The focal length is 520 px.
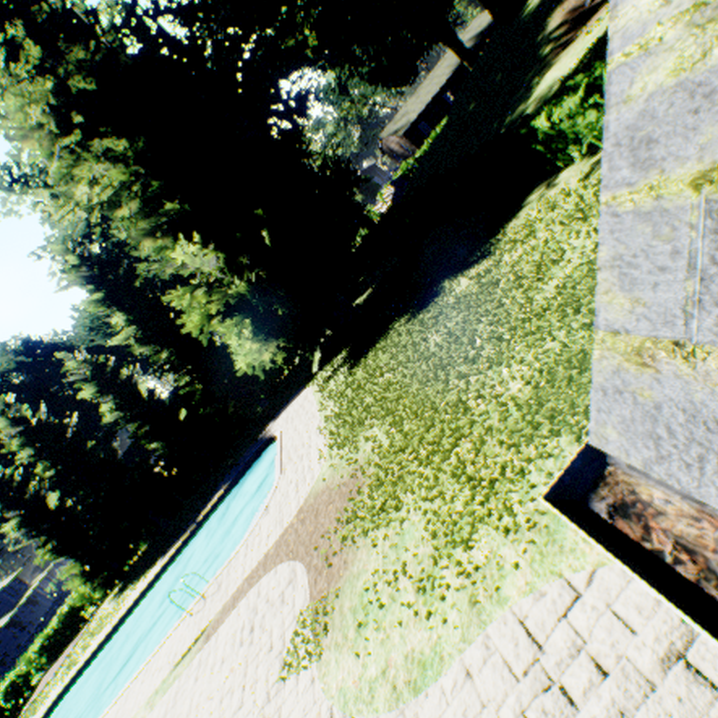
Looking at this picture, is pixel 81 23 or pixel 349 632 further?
pixel 81 23

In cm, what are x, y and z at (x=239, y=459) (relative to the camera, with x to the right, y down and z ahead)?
(-690, 566, 2967)

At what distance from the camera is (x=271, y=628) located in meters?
11.1

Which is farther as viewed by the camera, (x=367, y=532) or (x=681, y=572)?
(x=367, y=532)

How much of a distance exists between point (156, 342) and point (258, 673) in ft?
86.9

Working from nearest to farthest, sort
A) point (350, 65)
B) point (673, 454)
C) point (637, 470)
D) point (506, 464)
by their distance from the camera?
point (673, 454), point (637, 470), point (506, 464), point (350, 65)

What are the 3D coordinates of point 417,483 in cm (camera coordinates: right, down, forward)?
(107, 231, 991)

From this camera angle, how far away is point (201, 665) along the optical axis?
42.7 feet

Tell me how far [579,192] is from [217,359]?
27081 mm

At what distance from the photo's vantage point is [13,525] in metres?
32.9

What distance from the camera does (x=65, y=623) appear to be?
37.3 metres

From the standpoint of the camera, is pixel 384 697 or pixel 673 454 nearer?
pixel 673 454

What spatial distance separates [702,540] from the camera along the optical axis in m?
1.21

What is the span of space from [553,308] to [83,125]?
20.0 metres

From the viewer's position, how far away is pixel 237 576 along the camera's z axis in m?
15.4

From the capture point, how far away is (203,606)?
53.0 ft

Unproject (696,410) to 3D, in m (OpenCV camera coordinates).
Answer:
(0.64, 0.10, 1.02)

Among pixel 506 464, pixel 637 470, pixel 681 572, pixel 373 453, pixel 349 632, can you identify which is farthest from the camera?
pixel 373 453

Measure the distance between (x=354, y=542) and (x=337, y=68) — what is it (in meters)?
60.2

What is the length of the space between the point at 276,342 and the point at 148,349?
14.3 metres

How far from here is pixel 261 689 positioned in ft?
31.9

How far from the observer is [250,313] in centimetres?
2272

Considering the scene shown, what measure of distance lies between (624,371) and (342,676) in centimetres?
825
